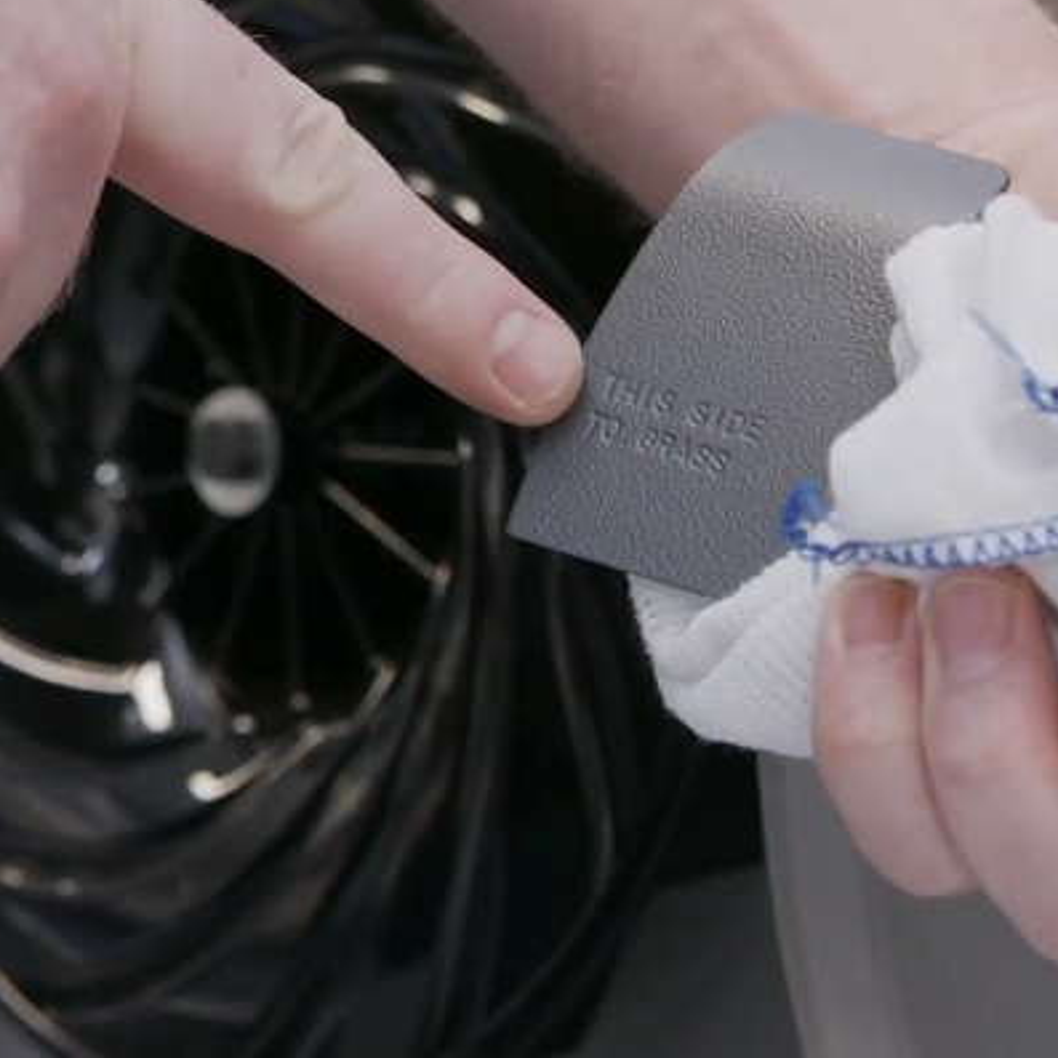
closest between the point at (x=115, y=558) and the gray plastic part at pixel (x=739, y=350) - The gray plastic part at pixel (x=739, y=350)
camera range to the point at (x=616, y=672) - 60.6 centimeters
the point at (x=1054, y=886) camera depth - 44.8 centimeters
depth of the point at (x=374, y=531) - 64.4 centimeters
measured distance the point at (x=616, y=672) to the gray plastic part at pixel (x=739, y=350) - 14.5 centimeters
the point at (x=374, y=531) / the point at (x=1054, y=886) distance - 23.1 centimeters
